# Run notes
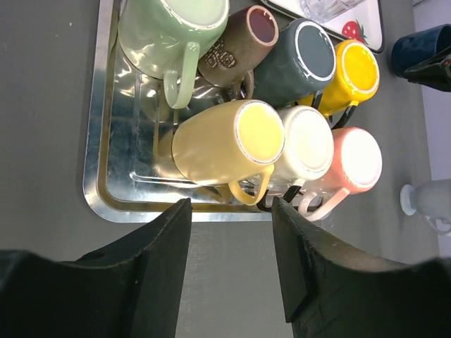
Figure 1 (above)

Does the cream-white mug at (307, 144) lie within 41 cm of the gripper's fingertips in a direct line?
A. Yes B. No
A

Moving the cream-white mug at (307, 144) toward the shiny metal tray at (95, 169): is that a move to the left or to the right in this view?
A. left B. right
A

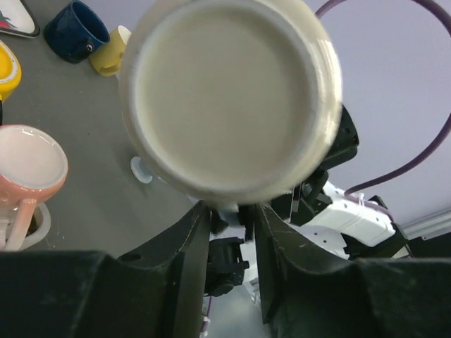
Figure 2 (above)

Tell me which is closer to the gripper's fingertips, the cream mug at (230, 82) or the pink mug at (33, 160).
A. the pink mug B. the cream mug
B

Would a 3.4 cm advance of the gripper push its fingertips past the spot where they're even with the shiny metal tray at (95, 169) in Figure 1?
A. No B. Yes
A

